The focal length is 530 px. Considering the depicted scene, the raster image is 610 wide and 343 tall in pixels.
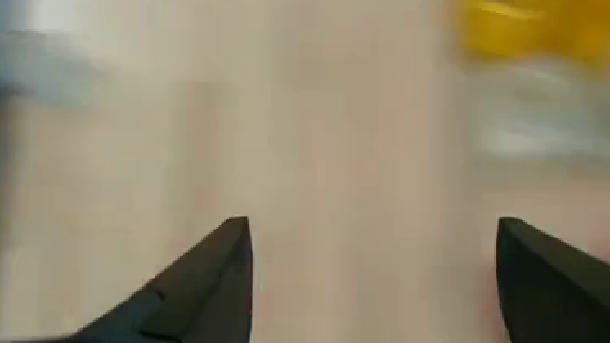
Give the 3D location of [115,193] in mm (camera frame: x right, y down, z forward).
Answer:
(-166, 19, 470)

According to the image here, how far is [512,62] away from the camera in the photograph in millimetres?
350

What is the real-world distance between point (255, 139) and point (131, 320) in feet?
1.229

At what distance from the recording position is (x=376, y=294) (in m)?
0.394

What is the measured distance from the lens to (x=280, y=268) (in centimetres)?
41.8

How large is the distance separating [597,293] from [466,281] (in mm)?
322

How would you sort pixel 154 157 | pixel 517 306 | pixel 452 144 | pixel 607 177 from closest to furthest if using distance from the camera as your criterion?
pixel 517 306
pixel 607 177
pixel 452 144
pixel 154 157

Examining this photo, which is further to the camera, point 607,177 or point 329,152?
point 329,152

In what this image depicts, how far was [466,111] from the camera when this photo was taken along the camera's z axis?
396 mm

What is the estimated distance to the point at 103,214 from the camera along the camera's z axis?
0.470 m

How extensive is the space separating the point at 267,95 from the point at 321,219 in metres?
0.114

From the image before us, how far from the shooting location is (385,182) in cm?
40.4

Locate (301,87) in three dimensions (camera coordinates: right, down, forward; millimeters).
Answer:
(-2, -69, 435)

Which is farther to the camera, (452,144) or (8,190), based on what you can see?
(8,190)

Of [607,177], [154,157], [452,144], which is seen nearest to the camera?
[607,177]

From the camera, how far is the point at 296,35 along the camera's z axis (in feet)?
1.454

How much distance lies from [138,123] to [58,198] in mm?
102

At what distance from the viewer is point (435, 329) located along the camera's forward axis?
0.378m

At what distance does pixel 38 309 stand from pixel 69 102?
0.619 feet

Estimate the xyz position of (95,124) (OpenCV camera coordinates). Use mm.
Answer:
(-189, -42, 486)

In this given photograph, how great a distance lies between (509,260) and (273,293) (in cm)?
33.5

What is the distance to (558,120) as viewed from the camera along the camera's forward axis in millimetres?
340

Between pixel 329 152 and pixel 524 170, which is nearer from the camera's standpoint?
pixel 524 170
